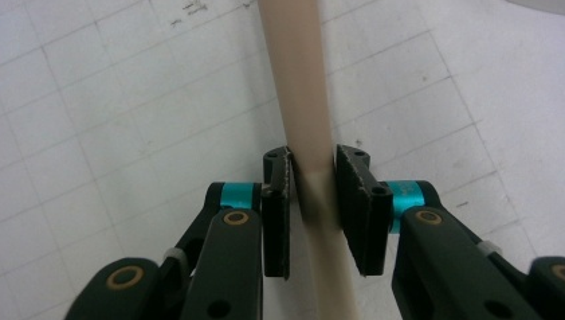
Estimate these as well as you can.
Tell me the distance from the viewpoint to pixel (239, 195). Use a full sentence.
Seen from the camera, pixel (239, 195) lies at a depth of 0.081 meters.
How much distance separates the camera from pixel (105, 51)? Use a full sentence.
Relative to the camera, pixel (105, 51) sits at a depth of 0.115 meters.
So how far away from us is pixel (69, 230) in this picture? Use a full sentence.
The distance between the camera and pixel (69, 230) comes out to 0.113 meters.
Depth reading at pixel (483, 136)? Use a full sentence.
The z-distance from the camera to pixel (483, 136) is 0.109 meters.
So how far away from us is pixel (534, 65) in this picture? Use a full sentence.
The z-distance from the camera to pixel (534, 65) is 0.110 meters.
depth from camera for pixel (446, 108)
Use a full sentence.
From the lens, pixel (446, 108) is about 0.110 meters away.
